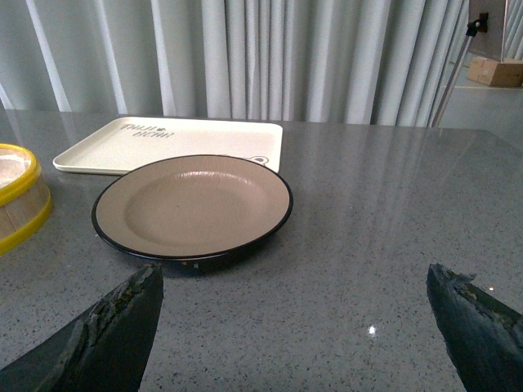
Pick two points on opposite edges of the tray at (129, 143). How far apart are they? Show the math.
Real span ≈ 38.7 cm
Edge pixels: (73, 145), (280, 145)
Span in the image = 280 - 73 = 207 px
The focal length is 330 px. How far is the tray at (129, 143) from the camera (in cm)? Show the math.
Distance = focal length × real span / span in the image = 330 × 38.7 / 207 = 61.7 cm
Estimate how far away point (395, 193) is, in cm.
49.0
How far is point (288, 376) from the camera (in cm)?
24.3
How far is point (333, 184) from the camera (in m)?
0.51
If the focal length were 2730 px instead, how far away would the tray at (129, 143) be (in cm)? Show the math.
Distance = focal length × real span / span in the image = 2730 × 38.7 / 207 = 510.4 cm
